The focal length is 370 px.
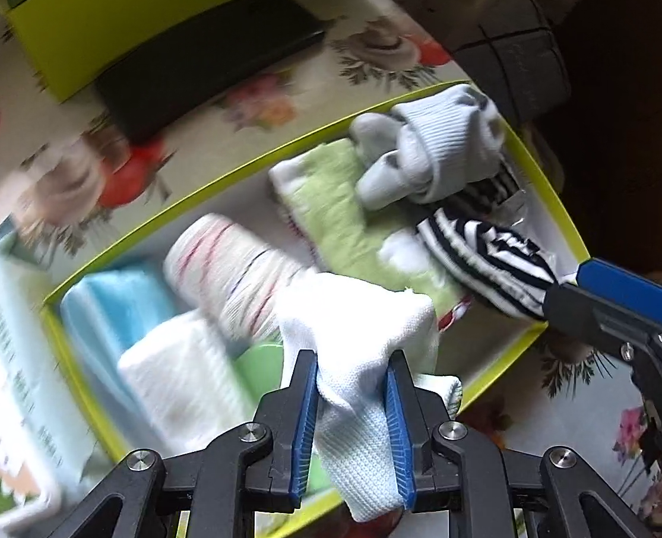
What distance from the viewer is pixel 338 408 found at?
0.348 ft

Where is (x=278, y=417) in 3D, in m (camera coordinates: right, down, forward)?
(-0.014, 0.038, 0.087)

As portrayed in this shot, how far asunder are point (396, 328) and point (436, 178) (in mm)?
83

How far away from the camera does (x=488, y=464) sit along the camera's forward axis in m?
0.064

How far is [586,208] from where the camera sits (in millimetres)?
807

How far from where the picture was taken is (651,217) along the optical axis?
0.636 meters

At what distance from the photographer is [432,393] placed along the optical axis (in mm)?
95

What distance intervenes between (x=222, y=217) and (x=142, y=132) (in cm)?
8.7

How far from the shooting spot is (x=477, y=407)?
196 mm

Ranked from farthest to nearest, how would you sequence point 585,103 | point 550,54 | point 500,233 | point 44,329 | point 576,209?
point 576,209
point 585,103
point 550,54
point 500,233
point 44,329

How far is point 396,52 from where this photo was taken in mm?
244

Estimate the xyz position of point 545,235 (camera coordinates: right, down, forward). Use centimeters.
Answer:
(14.5, -2.3, 21.6)

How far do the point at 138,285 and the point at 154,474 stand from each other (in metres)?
0.109

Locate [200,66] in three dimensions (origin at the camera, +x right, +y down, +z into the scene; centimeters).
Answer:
(-8.7, -13.3, 20.5)

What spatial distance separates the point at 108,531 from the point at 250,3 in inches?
12.23

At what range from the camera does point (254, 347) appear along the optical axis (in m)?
0.147

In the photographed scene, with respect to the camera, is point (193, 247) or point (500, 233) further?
point (500, 233)

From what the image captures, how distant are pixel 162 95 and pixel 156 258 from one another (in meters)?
0.113

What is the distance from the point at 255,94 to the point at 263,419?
202mm

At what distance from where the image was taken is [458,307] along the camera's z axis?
0.164 meters

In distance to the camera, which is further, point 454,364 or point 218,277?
point 454,364

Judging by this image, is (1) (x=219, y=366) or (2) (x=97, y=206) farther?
(2) (x=97, y=206)

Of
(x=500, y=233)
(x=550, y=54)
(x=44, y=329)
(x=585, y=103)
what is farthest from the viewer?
(x=585, y=103)
